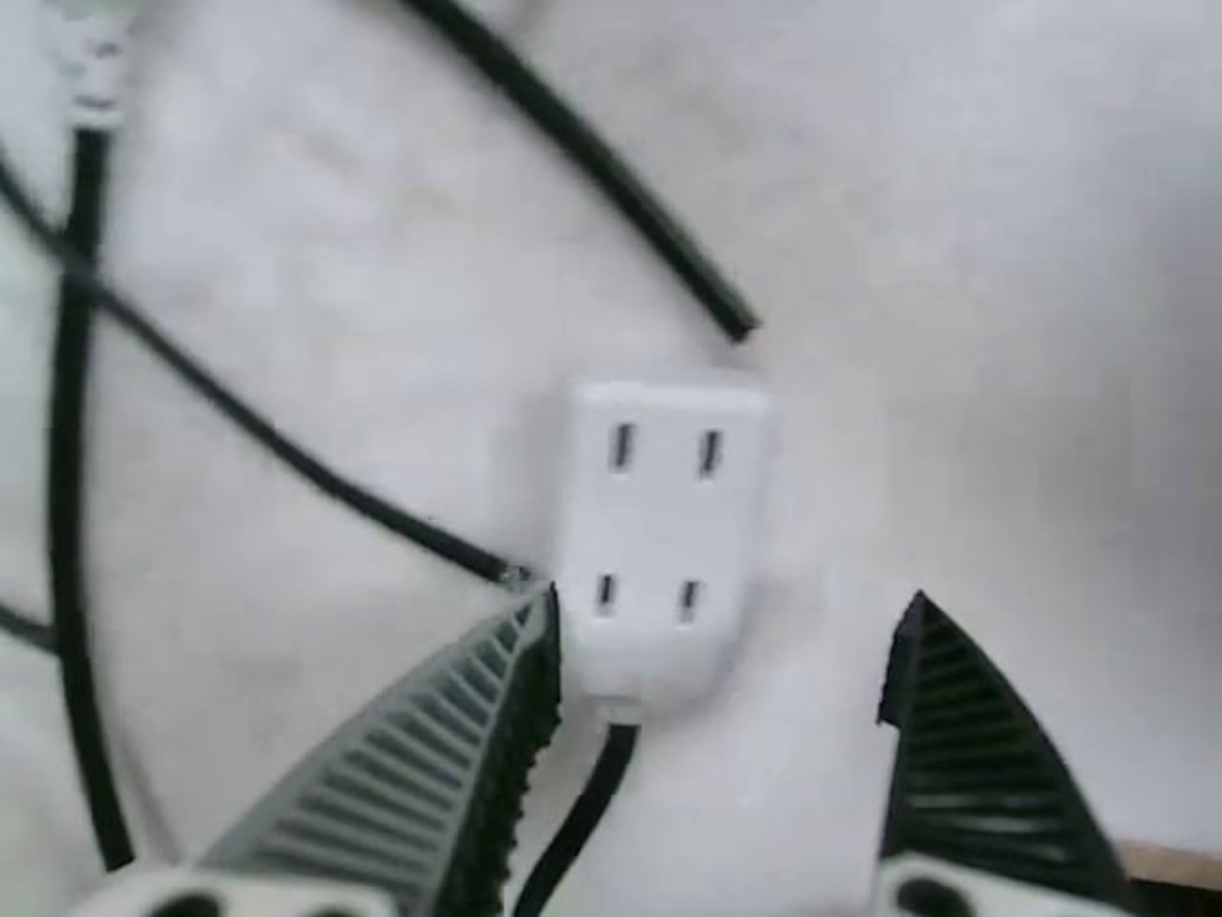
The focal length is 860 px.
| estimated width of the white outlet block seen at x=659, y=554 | 3.0 cm |
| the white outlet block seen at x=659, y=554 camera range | 13.1 cm |
